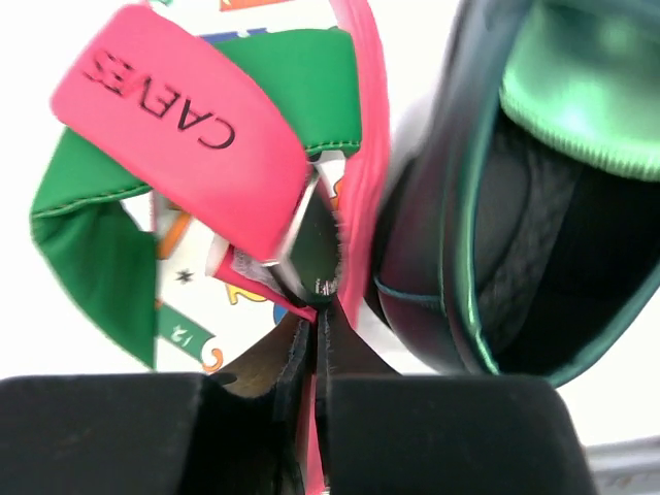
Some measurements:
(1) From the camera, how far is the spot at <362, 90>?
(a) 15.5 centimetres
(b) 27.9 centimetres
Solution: a
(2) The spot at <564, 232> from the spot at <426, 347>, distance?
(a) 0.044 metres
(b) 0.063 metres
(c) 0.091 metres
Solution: c
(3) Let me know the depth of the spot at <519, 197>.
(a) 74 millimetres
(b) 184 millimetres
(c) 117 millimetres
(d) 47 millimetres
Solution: b
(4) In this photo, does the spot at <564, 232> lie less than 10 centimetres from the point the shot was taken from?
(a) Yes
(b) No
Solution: b
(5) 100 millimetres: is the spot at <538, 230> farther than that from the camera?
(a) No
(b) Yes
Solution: b
